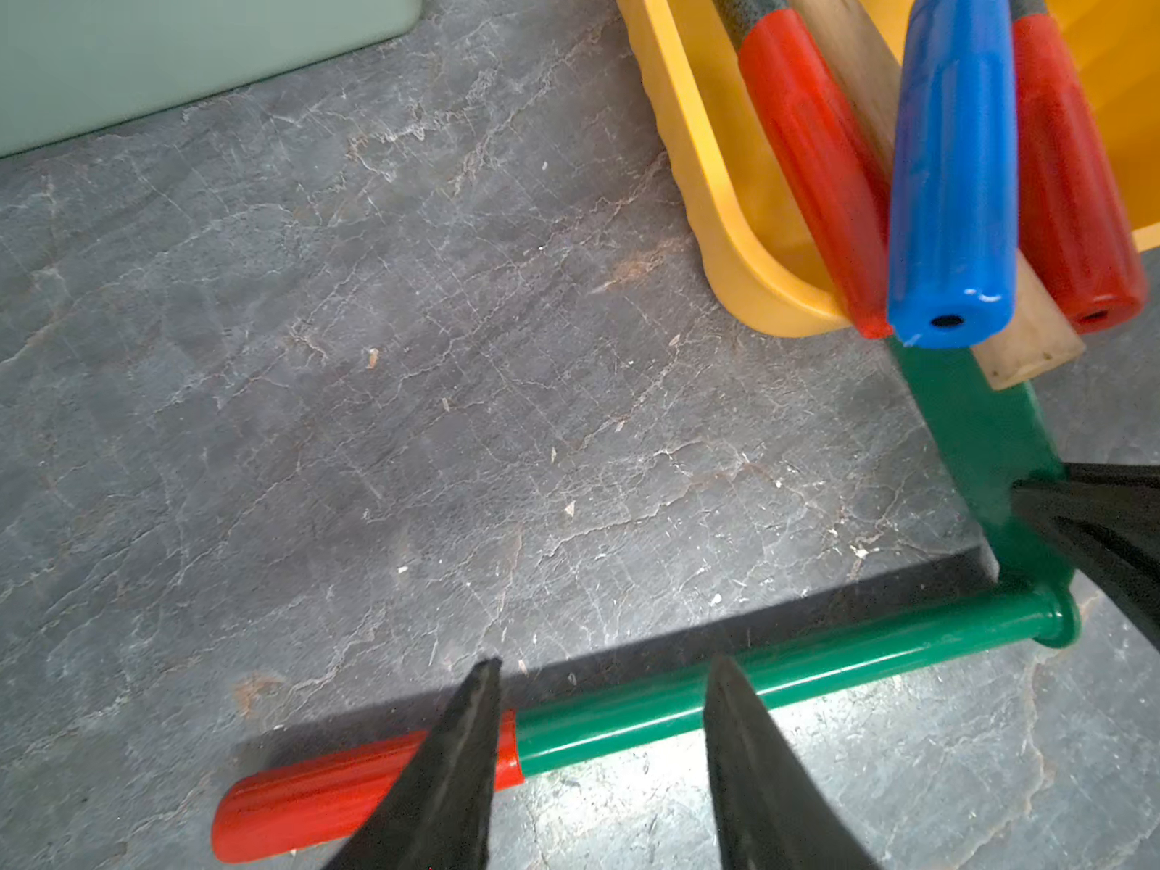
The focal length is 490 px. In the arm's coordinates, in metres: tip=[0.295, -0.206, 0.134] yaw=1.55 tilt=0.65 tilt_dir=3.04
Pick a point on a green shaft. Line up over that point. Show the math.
Green shaft: pixel (620, 717)
Where the gripper would land: (581, 599)
Error right in the image ≈ 0.014 m
Error up in the image ≈ -0.037 m
Image right, in the arm's axes = (cos(yaw), sin(yaw)) = (cos(1.55), sin(1.55)) = (0.021, 1.000)
Image up, in the arm's axes = (-sin(yaw), cos(yaw)) = (-1.000, 0.021)
Move = error right × image right + error up × image up = 0.014 × (0.021, 1.000) + (-0.037) × (-1.000, 0.021) = (0.037, 0.013) m
Goal = tip + move = (0.295, -0.206) + (0.037, 0.013) = (0.332, -0.193) m
Distance to move = √(0.037² + 0.013²) = 0.039 m
Already lined up (within 0.02 m)? 0.039 ≥ 0.02, so no
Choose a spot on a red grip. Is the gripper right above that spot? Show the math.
Red grip: pixel (838, 183)
Where the gripper would land: (581, 599)
Error right in the image ≈ 0.076 m
Error up in the image ≈ 0.129 m
Image right, in the arm's axes = (cos(yaw), sin(yaw)) = (cos(1.55), sin(1.55)) = (0.021, 1.000)
Image up, in the arm's axes = (-sin(yaw), cos(yaw)) = (-1.000, 0.021)
Move = error right × image right + error up × image up = 0.076 × (0.021, 1.000) + 0.129 × (-1.000, 0.021) = (-0.127, 0.079) m
Goal = tip + move = (0.295, -0.206) + (-0.127, 0.079) = (0.168, -0.127) m
Distance to move = √((-0.127)² + 0.079²) = 0.150 m
Lined up (within 0.02 m)? 0.150 ≥ 0.02, so no
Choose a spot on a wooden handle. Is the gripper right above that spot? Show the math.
Wooden handle: pixel (1037, 342)
Where the gripper would land: (581, 599)
Error right in the image ≈ 0.128 m
Error up in the image ≈ 0.080 m
Image right, in the arm's axes = (cos(yaw), sin(yaw)) = (cos(1.55), sin(1.55)) = (0.021, 1.000)
Image up, in the arm's axes = (-sin(yaw), cos(yaw)) = (-1.000, 0.021)
Move = error right × image right + error up × image up = 0.128 × (0.021, 1.000) + 0.080 × (-1.000, 0.021) = (-0.077, 0.130) m
Goal = tip + move = (0.295, -0.206) + (-0.077, 0.130) = (0.218, -0.076) m
Distance to move = √((-0.077)² + 0.130²) = 0.151 m
Lined up (within 0.02 m)? 0.151 ≥ 0.02, so no
